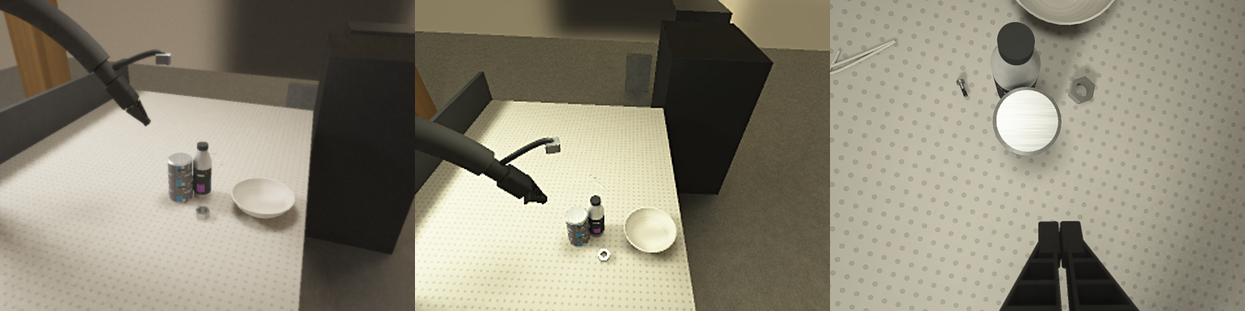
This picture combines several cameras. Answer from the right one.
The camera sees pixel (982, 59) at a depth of 35 centimetres.
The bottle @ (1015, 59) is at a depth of 20 centimetres.
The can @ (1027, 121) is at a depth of 23 centimetres.
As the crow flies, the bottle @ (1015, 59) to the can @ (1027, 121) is 6 centimetres.
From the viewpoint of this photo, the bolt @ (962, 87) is 34 centimetres away.
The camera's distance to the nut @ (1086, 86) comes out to 35 centimetres.
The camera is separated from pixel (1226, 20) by 38 centimetres.
